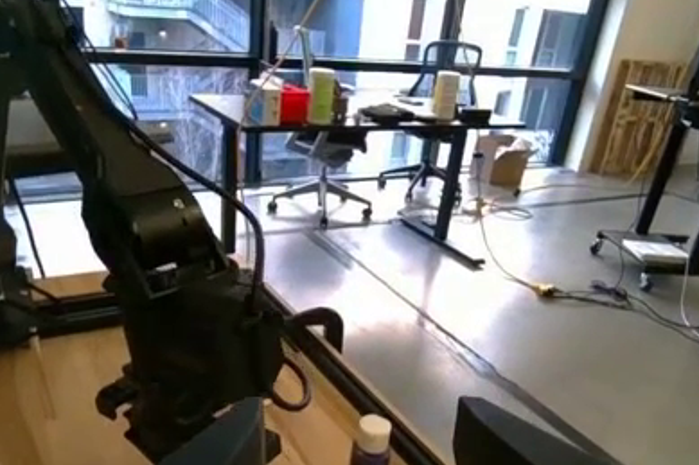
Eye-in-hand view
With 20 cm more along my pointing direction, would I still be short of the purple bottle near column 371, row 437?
Yes.
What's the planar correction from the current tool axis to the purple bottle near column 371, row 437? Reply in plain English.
3.7 cm to the right and 20.8 cm down to line up with the purple bottle near column 371, row 437.
